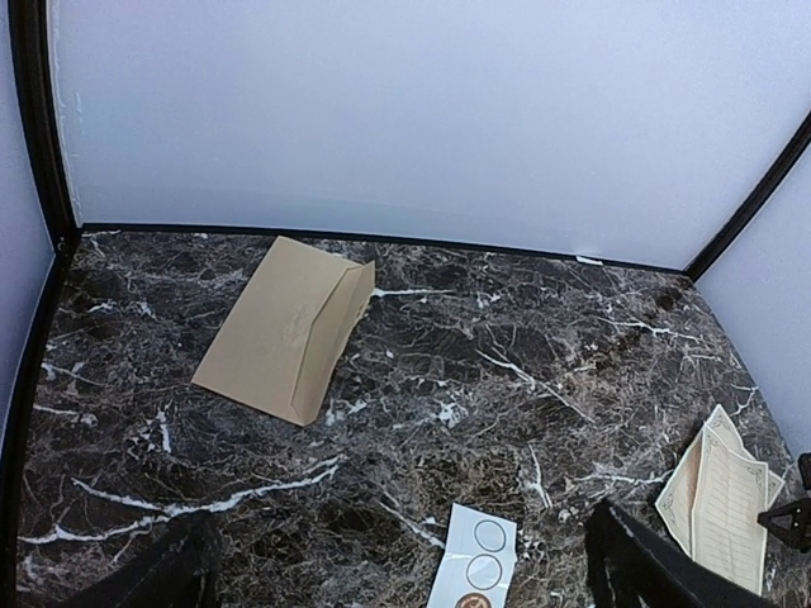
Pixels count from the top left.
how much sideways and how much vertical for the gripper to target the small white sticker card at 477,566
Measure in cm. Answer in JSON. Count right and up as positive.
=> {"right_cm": 6.6, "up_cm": -24.3}
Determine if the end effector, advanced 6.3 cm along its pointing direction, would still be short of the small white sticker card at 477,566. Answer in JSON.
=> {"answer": true}
